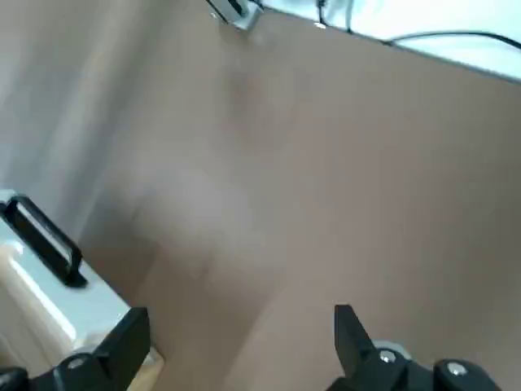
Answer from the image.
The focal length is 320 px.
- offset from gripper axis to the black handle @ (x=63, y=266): 23.7cm left, 5.9cm down
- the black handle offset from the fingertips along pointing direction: 22.5cm
